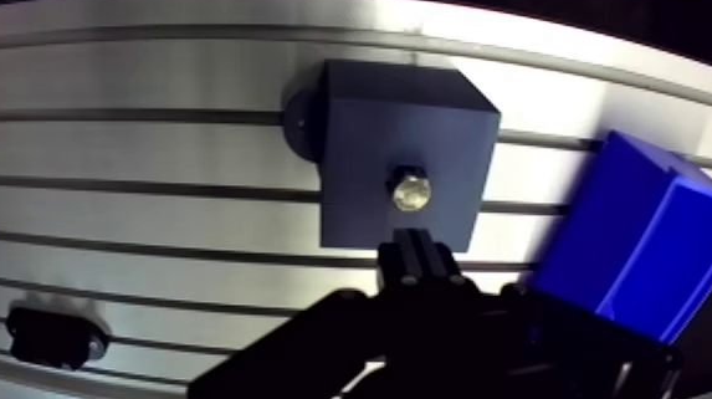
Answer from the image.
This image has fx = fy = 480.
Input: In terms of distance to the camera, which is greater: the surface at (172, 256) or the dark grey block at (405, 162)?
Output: The surface at (172, 256)
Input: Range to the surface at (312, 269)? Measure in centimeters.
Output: 32.2 centimeters
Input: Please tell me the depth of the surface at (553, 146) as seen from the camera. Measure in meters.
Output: 0.289 meters
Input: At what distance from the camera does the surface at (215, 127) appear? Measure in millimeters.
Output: 265 millimeters
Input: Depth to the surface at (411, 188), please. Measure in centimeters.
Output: 20.5 centimeters
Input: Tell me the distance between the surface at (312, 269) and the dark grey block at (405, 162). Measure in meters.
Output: 0.142 meters
